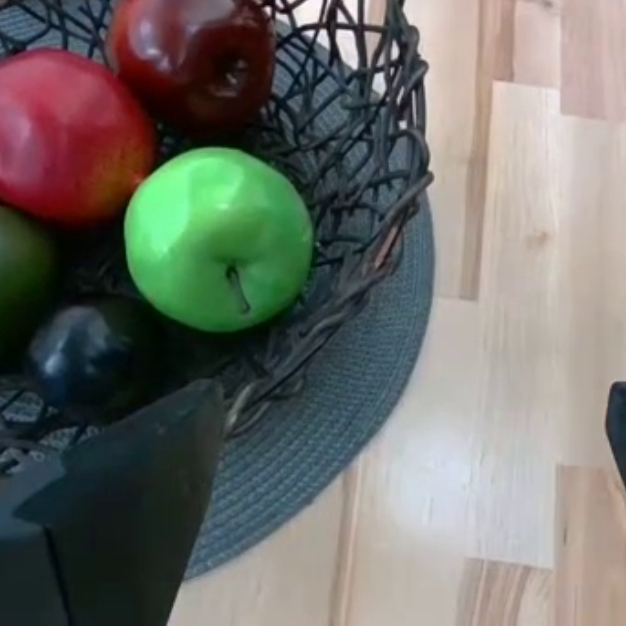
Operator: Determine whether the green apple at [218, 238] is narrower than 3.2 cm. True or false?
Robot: False.
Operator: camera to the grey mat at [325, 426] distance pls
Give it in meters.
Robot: 0.299 m.
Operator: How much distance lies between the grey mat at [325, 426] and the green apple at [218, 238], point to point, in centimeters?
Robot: 11.5 cm.
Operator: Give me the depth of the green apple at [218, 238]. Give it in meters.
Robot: 0.236 m.
